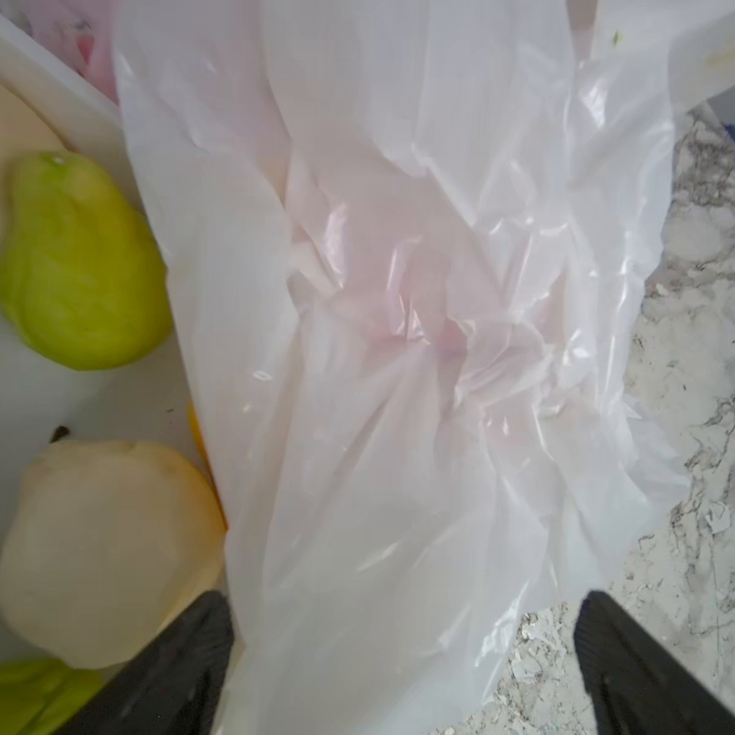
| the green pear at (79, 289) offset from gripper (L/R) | 124 millimeters to the left |
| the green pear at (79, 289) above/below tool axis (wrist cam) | 43 millimeters up |
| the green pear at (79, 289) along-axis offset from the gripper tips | 95 millimeters |
